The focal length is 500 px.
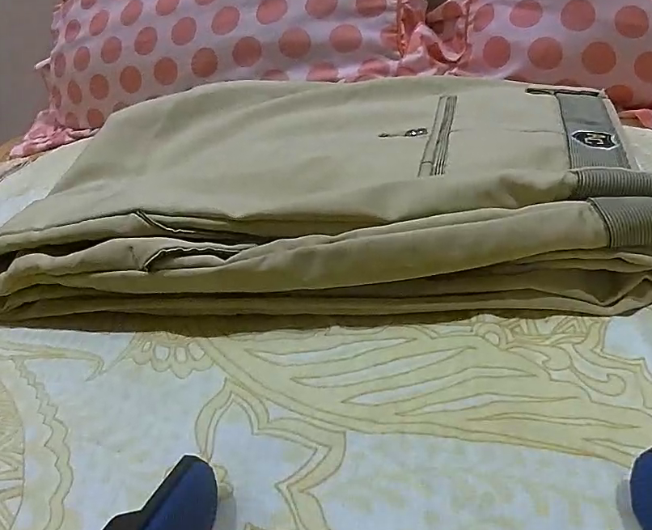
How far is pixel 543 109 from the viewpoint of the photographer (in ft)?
0.83

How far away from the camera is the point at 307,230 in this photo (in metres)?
0.17

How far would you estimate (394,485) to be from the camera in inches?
4.11

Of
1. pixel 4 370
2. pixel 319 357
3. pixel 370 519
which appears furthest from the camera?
pixel 4 370

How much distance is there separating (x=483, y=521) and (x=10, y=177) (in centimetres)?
51.2

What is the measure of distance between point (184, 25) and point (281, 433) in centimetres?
43.4

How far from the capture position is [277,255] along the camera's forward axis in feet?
0.52

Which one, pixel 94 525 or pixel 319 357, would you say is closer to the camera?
pixel 94 525

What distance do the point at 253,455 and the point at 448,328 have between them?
0.225 ft

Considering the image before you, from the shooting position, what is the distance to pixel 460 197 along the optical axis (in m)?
0.17

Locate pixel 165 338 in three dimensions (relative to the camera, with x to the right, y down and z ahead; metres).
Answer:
(-0.056, 0.024, 0.167)

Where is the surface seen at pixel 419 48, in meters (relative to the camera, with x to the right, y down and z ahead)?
(0.074, -0.191, 0.404)

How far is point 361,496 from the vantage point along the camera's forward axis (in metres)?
0.10

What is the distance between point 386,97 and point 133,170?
161mm

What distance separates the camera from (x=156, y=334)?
170 millimetres

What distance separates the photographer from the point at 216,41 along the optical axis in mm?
430

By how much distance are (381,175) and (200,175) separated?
92 mm

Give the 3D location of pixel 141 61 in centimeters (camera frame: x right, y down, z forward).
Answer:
(-19.2, -20.4, 45.3)

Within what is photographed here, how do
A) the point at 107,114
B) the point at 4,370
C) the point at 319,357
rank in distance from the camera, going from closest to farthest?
the point at 319,357, the point at 4,370, the point at 107,114

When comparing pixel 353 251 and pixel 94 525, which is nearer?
pixel 94 525

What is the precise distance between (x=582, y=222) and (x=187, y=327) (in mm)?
136

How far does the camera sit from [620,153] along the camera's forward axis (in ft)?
0.65

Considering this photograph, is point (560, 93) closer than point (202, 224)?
No
